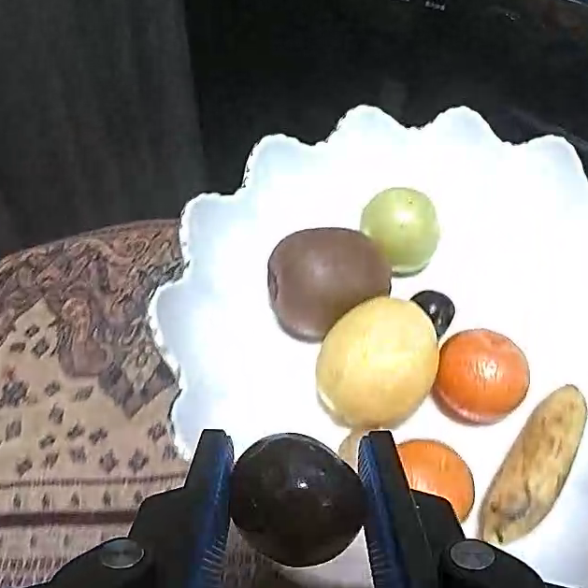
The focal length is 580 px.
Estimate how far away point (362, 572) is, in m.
0.190
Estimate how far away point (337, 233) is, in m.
0.290
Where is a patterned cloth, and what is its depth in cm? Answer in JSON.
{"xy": [22, 396], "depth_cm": 29.3}
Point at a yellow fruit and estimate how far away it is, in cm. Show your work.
Position in the image: (378, 361)
Edges: (326, 411), (429, 318)
Size in the image = √((429 − 326)² + (411 − 318)²) = 139 px
Physical size ≈ 6.3 cm
Depth = focal length × physical size / size in the image = 580 × 6.3 / 139 = 26.3 cm
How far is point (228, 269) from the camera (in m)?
0.294
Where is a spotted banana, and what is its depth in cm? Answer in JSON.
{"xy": [534, 462], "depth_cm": 23.6}
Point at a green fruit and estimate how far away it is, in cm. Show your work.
Position in the image: (401, 225)
Edges: (379, 192), (429, 260)
Size in the image = √((429 − 379)² + (260 − 192)²) = 84 px
Physical size ≈ 4.7 cm
Depth = focal length × physical size / size in the image = 580 × 4.7 / 84 = 32.5 cm
